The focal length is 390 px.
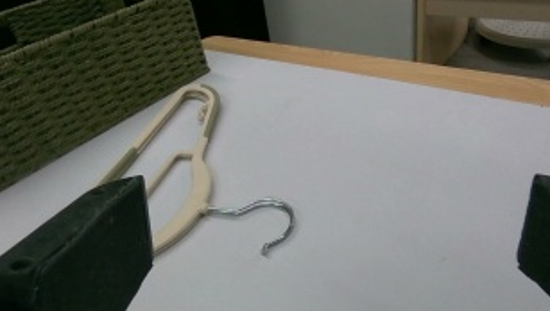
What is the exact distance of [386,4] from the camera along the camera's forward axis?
1485 millimetres

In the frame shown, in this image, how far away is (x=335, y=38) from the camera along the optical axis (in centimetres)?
171.0

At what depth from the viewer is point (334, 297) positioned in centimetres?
24.6

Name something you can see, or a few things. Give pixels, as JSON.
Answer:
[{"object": "beige hanger", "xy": [180, 172]}]

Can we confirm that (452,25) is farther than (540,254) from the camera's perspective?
Yes

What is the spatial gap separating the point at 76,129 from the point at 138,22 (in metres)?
0.149

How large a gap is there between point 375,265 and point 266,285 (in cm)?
7.5

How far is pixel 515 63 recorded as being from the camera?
1.650 metres

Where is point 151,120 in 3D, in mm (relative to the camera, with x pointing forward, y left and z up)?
(494, 152, 43)

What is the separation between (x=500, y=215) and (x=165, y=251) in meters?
0.253

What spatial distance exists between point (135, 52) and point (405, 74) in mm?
347

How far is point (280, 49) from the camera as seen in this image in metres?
0.657

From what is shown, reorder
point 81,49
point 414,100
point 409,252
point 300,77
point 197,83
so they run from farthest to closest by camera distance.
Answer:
point 197,83, point 300,77, point 81,49, point 414,100, point 409,252

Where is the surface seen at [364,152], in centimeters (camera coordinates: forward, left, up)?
(36.0, -8.4, 0.2)

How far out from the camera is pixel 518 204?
275 mm

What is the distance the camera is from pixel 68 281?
6.5 centimetres

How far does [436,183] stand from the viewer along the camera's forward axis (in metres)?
0.309

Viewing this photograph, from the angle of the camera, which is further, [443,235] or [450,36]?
[450,36]
